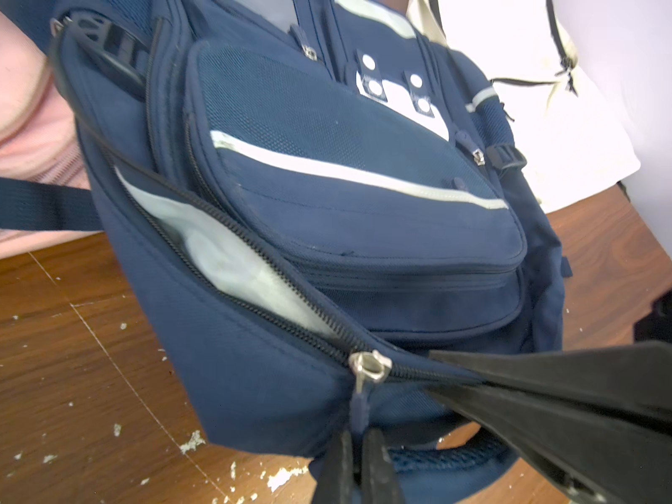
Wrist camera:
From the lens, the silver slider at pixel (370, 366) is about 9 cm away.
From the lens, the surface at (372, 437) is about 8 cm away.
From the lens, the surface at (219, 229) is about 10 cm away.
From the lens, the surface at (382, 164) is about 17 cm away.
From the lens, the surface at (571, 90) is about 42 cm away.
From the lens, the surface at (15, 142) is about 16 cm away.
